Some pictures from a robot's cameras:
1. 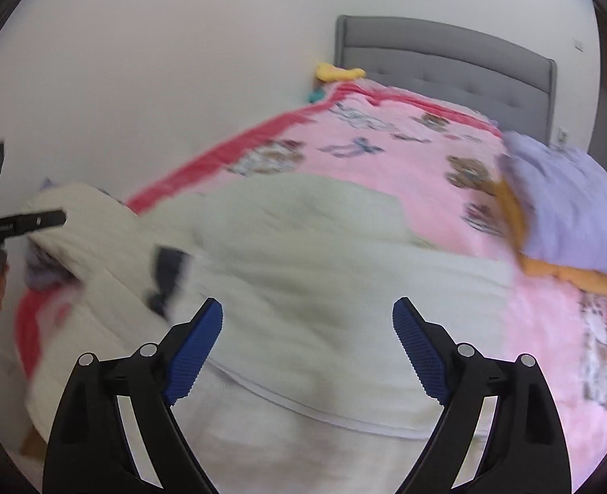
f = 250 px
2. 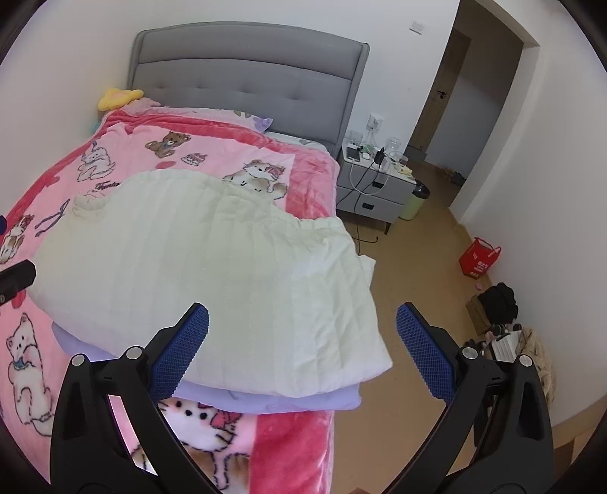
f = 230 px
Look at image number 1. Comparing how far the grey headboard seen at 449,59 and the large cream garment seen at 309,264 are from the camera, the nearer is the large cream garment.
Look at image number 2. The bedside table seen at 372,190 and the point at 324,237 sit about 42.4 inches from each other.
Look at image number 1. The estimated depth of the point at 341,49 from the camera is 50.7 inches.
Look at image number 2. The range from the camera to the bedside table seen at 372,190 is 50.2 inches.
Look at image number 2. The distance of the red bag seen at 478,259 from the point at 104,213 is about 73.4 inches.
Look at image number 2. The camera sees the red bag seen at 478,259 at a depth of 51.3 inches.
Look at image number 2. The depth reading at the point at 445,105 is 88.6 inches.
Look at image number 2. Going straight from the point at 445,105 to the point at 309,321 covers 130.6 inches.
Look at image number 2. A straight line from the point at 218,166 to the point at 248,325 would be 28.0 inches long.
